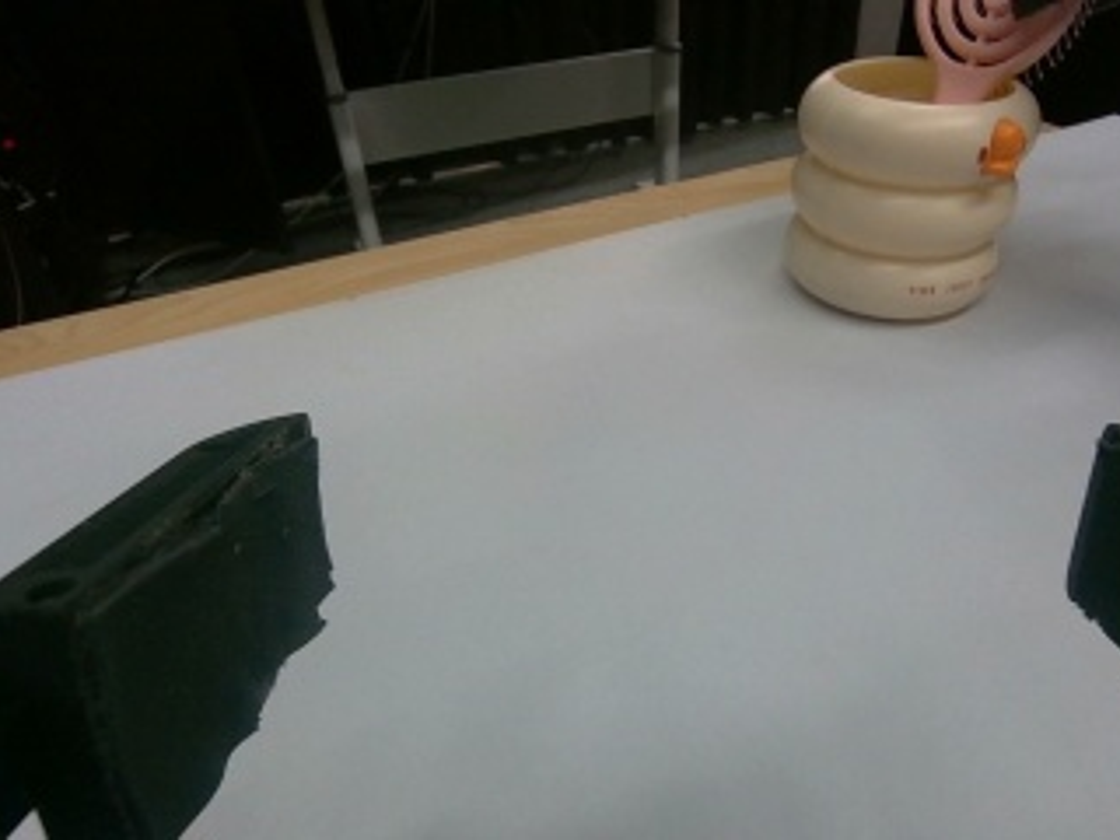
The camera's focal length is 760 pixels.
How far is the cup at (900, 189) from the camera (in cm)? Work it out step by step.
Physical size ≈ 9.4 cm
Endpoints: (797, 167), (1009, 213)
Apparent size = √((1009 - 797)² + (213 - 167)²) = 217 px
Depth = focal length × physical size / apparent size = 760 × 9.4 / 217 = 32.9 cm
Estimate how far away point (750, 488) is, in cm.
27.4
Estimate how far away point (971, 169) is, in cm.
30.8
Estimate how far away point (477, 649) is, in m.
0.224
